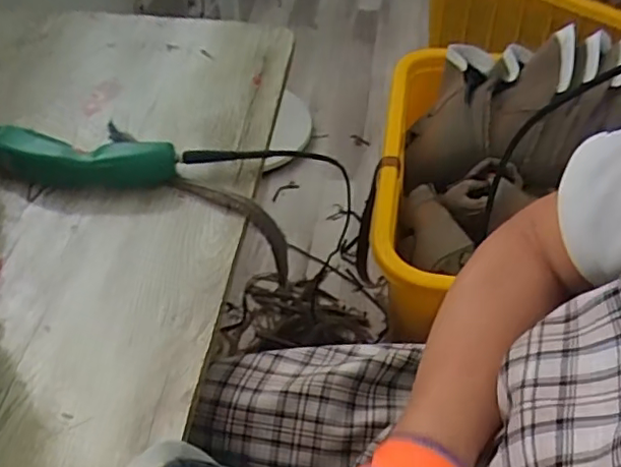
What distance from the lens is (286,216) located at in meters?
1.338

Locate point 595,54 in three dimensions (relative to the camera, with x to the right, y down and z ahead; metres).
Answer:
(0.450, -0.282, 0.956)

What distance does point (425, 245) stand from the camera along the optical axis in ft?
2.738

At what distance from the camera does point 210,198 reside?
599 mm

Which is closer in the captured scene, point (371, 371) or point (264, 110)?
point (371, 371)

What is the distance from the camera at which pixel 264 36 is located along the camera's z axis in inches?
30.65

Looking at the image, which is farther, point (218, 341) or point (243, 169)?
point (218, 341)

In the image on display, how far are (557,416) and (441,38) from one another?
4.652 ft

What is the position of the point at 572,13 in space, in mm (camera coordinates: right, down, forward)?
(508, -424, 1175)

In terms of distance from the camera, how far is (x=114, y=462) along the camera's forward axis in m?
0.421

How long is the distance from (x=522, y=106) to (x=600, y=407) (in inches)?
30.56

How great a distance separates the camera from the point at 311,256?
1224 millimetres

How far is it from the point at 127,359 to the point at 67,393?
0.051m

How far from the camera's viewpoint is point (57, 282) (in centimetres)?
53.5

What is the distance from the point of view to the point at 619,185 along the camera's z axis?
0.301 metres

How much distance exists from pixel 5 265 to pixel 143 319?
0.156 meters

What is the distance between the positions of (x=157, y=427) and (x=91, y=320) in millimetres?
122

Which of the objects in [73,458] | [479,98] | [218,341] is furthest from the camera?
[218,341]

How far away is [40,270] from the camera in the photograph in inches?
21.44

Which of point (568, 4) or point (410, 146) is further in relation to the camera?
point (568, 4)

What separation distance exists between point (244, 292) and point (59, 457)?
0.775m

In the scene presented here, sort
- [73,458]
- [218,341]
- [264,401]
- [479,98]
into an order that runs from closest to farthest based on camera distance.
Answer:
[73,458], [264,401], [479,98], [218,341]

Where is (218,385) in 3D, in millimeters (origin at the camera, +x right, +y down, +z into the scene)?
(-81, 132, 509)
